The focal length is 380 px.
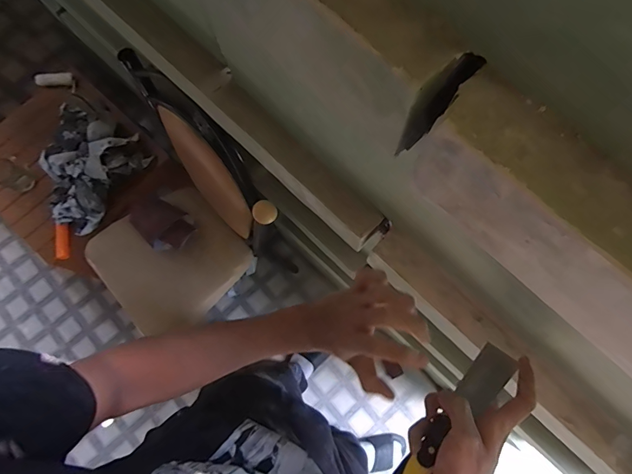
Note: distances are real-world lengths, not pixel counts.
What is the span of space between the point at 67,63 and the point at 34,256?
0.732 metres

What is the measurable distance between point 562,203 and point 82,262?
1.215 m

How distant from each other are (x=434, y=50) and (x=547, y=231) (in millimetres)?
99

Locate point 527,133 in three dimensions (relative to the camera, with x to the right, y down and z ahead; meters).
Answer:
(0.096, -0.047, 0.164)

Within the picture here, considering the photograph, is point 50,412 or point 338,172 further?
point 338,172

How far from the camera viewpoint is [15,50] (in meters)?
1.263

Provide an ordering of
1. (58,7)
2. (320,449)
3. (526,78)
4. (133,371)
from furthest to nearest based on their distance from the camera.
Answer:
(58,7)
(320,449)
(133,371)
(526,78)

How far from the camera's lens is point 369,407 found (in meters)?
1.415

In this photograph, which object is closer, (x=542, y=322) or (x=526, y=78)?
(x=526, y=78)

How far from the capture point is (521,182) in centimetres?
15.8

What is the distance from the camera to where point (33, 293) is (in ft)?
4.957

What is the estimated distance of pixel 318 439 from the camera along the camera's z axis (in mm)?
534

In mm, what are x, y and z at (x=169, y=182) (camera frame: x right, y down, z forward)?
(-423, -159, 1155)

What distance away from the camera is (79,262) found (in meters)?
1.111

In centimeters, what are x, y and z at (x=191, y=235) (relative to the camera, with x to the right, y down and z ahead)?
(-32.9, -0.5, 105.5)

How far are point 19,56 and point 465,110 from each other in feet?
5.180

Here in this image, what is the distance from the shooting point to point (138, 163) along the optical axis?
113.7 centimetres

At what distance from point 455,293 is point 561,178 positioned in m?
0.282

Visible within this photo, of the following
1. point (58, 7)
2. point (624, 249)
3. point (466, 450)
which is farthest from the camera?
point (58, 7)

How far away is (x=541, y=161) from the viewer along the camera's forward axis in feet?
0.524

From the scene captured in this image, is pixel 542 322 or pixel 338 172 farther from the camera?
pixel 338 172

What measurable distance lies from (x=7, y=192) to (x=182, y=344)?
1.051 metres

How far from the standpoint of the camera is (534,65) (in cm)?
17.0
